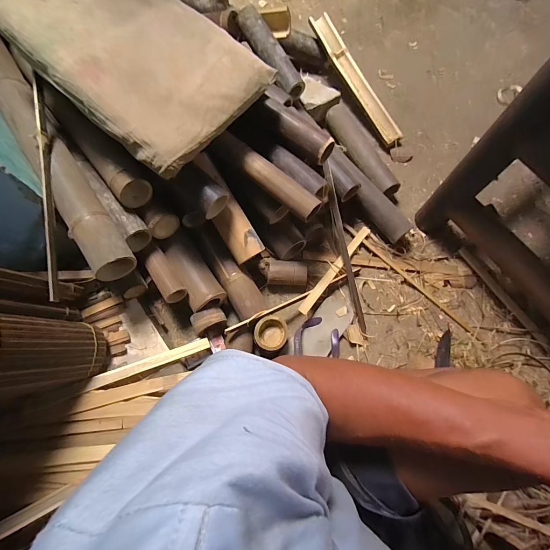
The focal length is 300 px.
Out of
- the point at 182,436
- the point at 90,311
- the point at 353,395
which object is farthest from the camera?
the point at 90,311

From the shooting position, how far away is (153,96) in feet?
1.708

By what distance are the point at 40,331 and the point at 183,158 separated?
0.353 metres

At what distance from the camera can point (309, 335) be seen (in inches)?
27.12

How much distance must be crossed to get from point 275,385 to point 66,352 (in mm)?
441

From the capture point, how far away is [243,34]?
0.817 meters

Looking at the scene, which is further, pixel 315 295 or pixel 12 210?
pixel 315 295

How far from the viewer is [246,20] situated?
0.810 metres

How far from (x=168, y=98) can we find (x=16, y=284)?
1.290 feet

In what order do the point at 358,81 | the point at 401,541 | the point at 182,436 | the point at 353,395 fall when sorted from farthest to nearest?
the point at 358,81 > the point at 401,541 > the point at 353,395 > the point at 182,436

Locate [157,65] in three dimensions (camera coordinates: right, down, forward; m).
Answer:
(-0.200, -0.355, 0.533)

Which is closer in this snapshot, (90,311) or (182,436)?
(182,436)

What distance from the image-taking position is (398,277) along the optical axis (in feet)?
2.512

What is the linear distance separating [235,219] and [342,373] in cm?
44.6

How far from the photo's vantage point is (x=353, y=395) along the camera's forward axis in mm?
273

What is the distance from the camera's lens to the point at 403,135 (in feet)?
3.011

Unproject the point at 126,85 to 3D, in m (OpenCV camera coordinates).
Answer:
(-0.245, -0.310, 0.514)

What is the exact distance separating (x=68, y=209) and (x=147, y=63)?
0.284 meters

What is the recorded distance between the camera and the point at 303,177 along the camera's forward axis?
641 millimetres

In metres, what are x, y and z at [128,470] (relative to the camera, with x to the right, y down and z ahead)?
(-0.059, 0.080, 0.119)

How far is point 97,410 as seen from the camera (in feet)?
1.804

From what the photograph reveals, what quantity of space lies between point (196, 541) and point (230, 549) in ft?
0.037

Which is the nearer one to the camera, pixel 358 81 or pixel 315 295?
pixel 315 295
